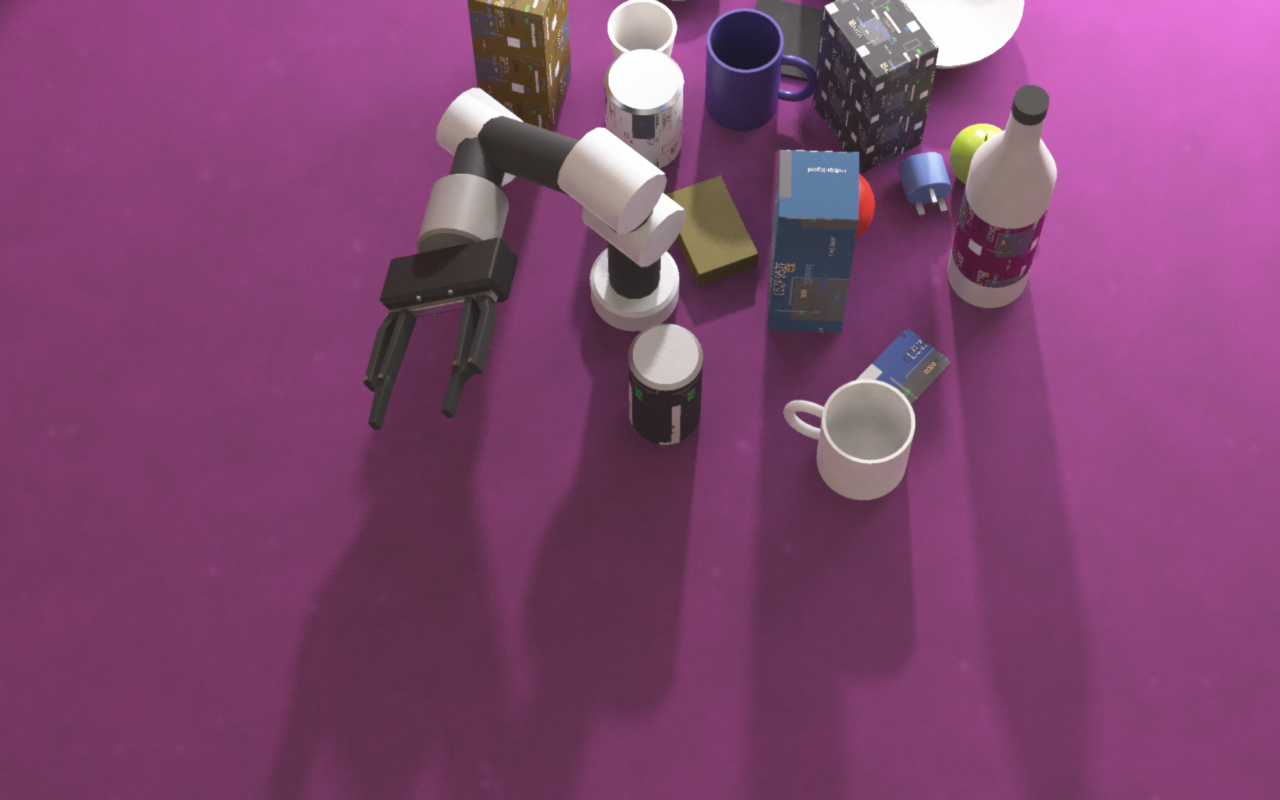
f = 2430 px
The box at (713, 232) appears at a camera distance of 8 feet.
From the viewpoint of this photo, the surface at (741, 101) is 8 feet away.
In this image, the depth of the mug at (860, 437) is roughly 7 feet.
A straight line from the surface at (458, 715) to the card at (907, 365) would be 2 feet long.
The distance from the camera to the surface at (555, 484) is 7 feet.
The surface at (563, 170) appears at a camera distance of 7 feet.
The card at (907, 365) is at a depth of 7 feet.
